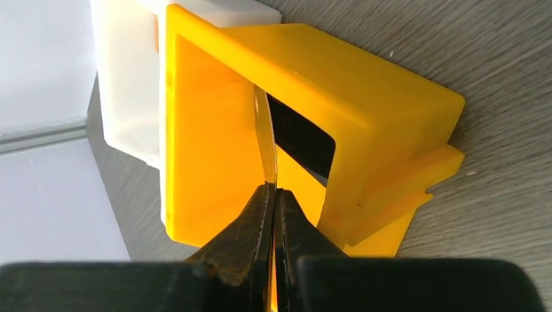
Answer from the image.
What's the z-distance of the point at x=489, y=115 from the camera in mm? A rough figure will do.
150 millimetres.
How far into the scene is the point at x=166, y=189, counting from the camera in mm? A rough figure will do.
226 millimetres.
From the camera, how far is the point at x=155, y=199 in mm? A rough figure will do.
522 millimetres.
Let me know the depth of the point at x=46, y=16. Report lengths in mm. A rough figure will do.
478 millimetres.
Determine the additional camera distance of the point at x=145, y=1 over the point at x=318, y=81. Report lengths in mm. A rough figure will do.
69 millimetres.
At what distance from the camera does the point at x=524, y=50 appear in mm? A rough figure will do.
135 millimetres.
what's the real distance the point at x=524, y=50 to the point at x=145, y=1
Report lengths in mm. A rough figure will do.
170 millimetres.
